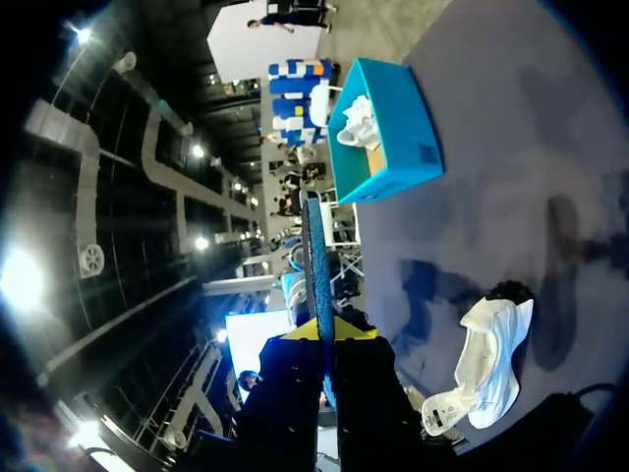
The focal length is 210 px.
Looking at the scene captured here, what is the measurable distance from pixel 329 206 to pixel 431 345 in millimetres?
1719

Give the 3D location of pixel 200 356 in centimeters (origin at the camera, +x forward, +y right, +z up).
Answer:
(414.0, -340.3, -306.5)

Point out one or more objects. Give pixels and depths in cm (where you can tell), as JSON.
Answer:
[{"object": "shoe", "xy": [486, 375]}, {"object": "insole", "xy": [316, 265], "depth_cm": 9.7}]

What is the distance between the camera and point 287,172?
5.717m

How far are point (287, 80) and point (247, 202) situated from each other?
4477 millimetres

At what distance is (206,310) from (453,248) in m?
6.536

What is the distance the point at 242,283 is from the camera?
530.7cm

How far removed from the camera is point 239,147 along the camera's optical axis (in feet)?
20.029

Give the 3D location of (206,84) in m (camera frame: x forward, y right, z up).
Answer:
(3.895, -3.521, 4.579)

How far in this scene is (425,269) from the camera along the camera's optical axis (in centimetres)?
48.4

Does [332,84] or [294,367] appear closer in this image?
[294,367]

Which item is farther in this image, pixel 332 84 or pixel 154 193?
pixel 154 193

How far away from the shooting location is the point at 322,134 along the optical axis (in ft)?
13.476

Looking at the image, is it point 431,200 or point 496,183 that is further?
point 431,200

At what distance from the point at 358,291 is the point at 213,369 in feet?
15.367

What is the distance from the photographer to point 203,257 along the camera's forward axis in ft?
18.084

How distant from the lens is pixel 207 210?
584.7 cm

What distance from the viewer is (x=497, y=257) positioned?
0.850 feet
